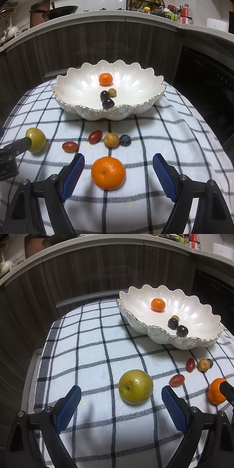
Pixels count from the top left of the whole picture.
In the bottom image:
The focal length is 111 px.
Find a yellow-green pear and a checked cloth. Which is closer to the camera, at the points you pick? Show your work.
Yellow-green pear: at (135, 386), depth: about 12.9 cm
Checked cloth: at (90, 360), depth: about 20.7 cm
Depths: 12.9 < 20.7
Closer to the camera: yellow-green pear
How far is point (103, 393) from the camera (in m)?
0.166
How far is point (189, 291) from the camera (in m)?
0.628
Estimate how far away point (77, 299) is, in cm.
59.1
